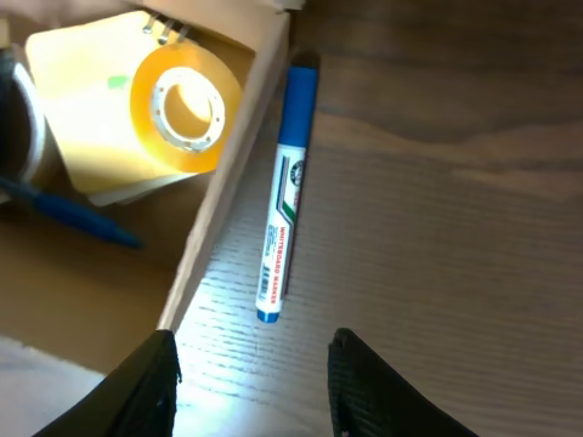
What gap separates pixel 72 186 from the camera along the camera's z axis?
0.209 meters

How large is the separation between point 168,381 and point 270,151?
15.0 cm

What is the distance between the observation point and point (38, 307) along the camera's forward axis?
0.502ft

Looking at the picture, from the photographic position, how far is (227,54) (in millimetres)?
200

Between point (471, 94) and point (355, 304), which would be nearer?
point (471, 94)

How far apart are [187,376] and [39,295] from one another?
0.119m

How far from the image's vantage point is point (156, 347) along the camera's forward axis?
0.079 metres

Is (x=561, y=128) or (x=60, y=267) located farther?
(x=561, y=128)

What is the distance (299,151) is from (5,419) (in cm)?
27.5

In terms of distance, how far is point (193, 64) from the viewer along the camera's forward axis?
0.560ft

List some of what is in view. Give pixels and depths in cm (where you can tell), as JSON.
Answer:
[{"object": "box wall", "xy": [225, 193]}, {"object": "blue pen", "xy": [49, 199], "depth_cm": 19.8}]

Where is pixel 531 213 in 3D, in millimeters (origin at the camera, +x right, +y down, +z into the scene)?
(128, -3, 225)

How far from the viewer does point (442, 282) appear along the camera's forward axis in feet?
0.767

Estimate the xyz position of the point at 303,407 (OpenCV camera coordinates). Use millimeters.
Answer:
(7, 121, 255)

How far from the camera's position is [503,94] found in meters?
0.209

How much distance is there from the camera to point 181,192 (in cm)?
21.6

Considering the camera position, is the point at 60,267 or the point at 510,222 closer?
the point at 60,267

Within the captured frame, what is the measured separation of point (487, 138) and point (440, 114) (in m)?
0.028
